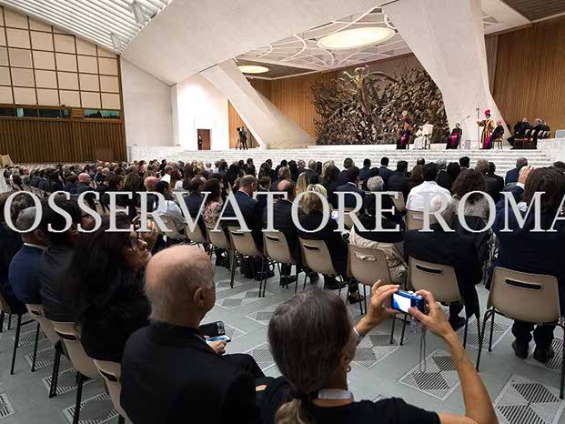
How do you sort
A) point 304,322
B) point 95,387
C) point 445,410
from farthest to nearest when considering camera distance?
point 95,387
point 445,410
point 304,322

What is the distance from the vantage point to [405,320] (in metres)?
3.12

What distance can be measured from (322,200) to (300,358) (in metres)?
2.70

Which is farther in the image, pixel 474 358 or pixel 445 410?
pixel 474 358

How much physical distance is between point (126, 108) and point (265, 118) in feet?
28.3

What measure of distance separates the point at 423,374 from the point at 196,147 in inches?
877

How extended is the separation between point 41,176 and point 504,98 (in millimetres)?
18259

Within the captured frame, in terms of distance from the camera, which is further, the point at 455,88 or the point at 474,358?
the point at 455,88

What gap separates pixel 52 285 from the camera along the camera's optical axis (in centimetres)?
215

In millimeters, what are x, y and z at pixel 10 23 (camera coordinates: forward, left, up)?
(18189, 13622, 9454)

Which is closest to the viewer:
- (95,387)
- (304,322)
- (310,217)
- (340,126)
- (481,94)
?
(304,322)

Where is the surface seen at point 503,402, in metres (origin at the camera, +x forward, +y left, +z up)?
(2.28, -1.39, -1.20)

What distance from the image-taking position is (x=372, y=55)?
20696mm

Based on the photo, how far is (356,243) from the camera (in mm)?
3296

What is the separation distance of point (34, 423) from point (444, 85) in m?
12.8

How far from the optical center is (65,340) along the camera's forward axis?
79.0 inches

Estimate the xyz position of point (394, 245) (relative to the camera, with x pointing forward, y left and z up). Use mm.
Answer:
(3219, -993, -295)

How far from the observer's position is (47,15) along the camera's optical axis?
59.2 ft

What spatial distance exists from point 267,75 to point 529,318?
90.9 feet

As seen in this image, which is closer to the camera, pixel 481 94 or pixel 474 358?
pixel 474 358

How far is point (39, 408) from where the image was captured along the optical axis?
239 centimetres

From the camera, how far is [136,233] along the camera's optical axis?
1.91m

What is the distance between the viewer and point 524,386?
2.43 m
